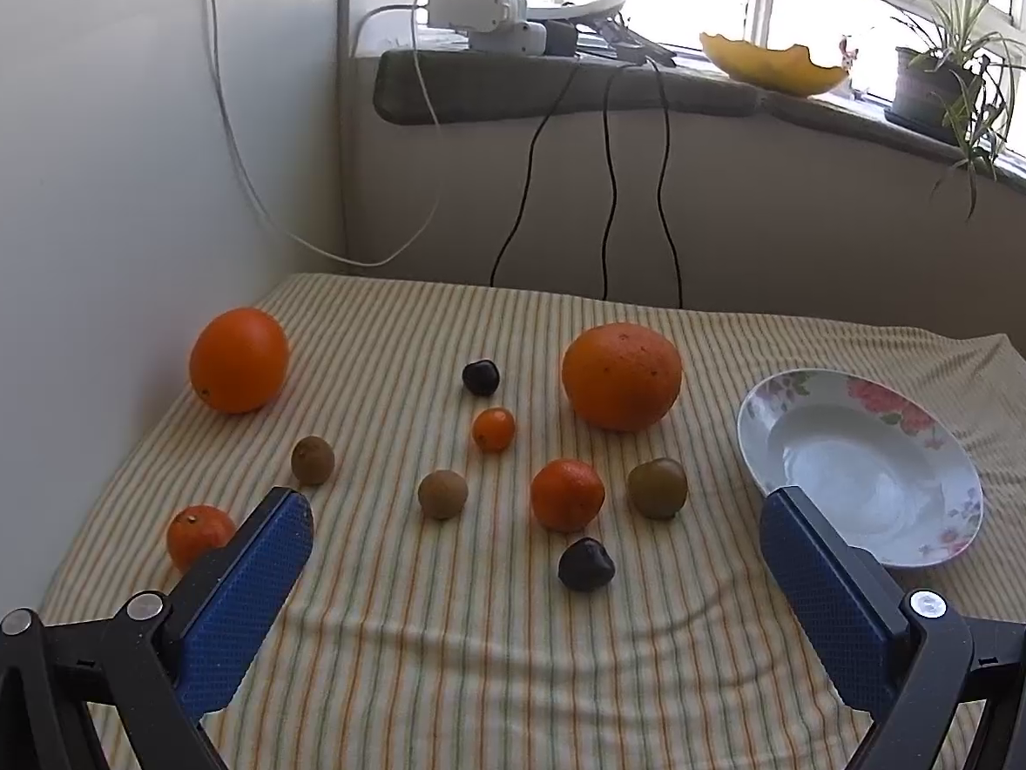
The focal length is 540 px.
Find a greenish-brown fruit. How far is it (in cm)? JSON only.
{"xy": [658, 487], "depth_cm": 26.8}
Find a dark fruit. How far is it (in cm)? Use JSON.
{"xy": [480, 376], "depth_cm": 35.1}
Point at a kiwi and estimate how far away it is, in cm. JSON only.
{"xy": [443, 494], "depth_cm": 26.1}
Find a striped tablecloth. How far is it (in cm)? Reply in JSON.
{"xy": [461, 672], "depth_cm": 19.3}
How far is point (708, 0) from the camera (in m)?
1.090
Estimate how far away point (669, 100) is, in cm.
51.6
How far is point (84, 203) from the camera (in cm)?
21.3
